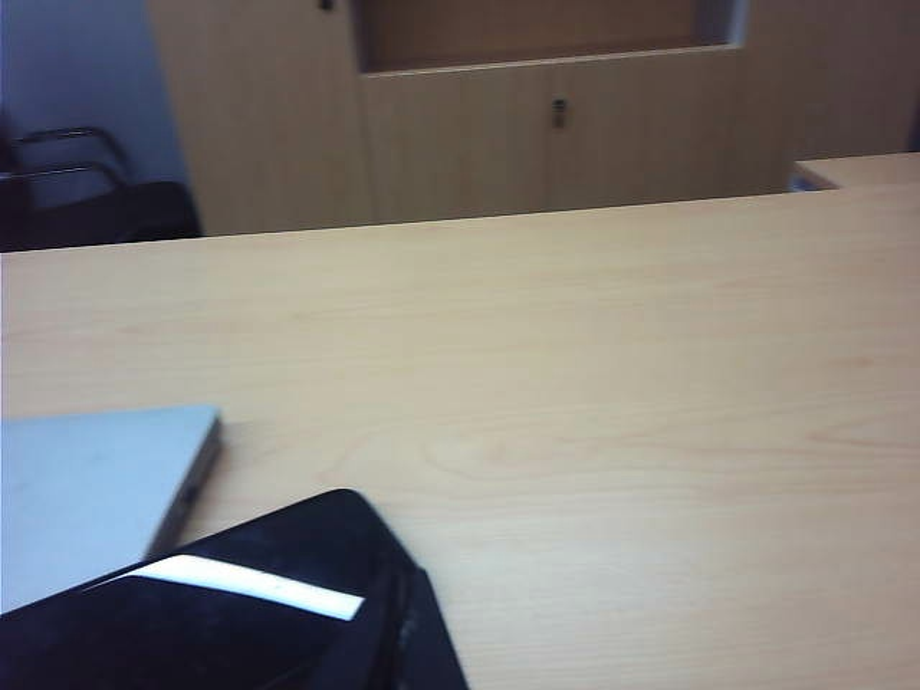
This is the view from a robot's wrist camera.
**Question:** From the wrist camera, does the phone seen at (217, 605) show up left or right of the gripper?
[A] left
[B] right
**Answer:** A

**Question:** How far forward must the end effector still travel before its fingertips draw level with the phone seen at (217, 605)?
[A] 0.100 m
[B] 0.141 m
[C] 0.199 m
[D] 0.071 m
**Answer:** A

